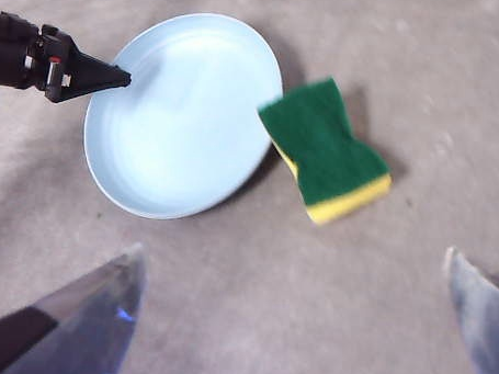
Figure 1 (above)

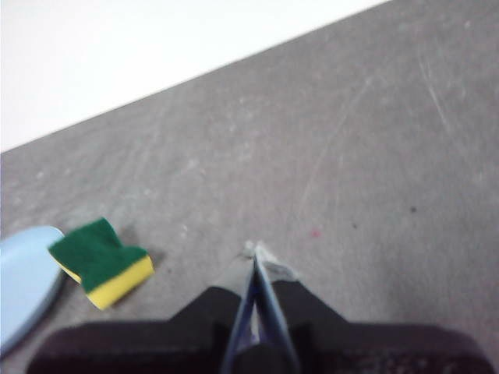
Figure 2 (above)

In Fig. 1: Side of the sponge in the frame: right.
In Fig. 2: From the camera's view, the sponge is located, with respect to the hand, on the left.
